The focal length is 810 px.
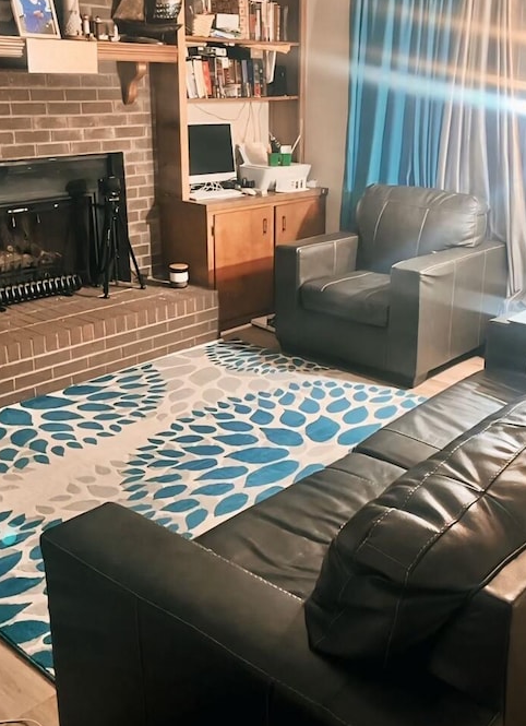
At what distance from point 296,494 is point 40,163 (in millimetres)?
2739

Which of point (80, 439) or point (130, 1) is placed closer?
point (80, 439)

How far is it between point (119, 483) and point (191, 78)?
2.60 metres

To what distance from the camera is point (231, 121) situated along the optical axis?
5056mm

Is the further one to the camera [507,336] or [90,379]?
[90,379]

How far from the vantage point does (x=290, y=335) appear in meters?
4.23

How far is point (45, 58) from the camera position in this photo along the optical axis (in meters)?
3.71

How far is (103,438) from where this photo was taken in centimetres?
334

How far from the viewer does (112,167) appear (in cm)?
446

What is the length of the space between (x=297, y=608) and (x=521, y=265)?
11.2ft

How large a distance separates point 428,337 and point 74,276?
195 centimetres

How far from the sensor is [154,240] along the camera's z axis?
4745mm

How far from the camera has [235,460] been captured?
3148mm

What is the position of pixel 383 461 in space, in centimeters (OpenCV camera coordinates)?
(34, 28, 229)

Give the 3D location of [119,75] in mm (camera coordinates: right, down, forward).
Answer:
(-786, -1571, 4384)

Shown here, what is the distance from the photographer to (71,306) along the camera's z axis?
4.17 m

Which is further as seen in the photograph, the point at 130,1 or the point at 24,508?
the point at 130,1

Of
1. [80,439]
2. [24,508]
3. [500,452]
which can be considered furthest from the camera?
[80,439]

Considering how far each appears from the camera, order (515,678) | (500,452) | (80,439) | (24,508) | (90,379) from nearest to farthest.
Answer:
1. (515,678)
2. (500,452)
3. (24,508)
4. (80,439)
5. (90,379)

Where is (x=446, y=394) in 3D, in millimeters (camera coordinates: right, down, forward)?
(629, 108, 2752)

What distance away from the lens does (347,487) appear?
84.0 inches

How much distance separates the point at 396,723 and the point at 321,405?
2549 millimetres

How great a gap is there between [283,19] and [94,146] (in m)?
1.55
